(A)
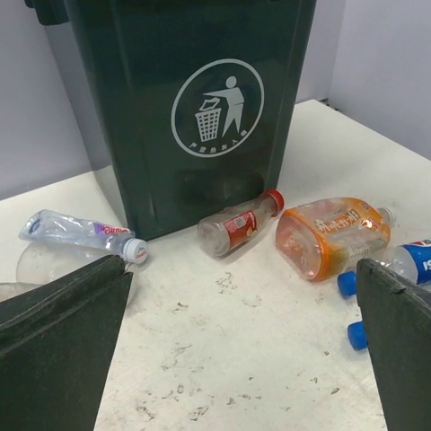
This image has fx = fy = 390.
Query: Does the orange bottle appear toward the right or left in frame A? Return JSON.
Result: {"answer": "right"}
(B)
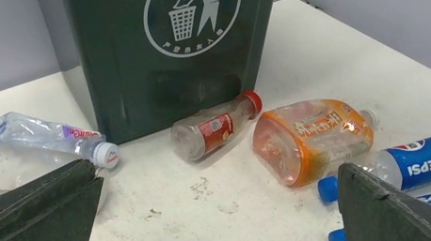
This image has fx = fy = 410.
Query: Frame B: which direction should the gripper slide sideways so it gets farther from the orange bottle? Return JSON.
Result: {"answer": "left"}
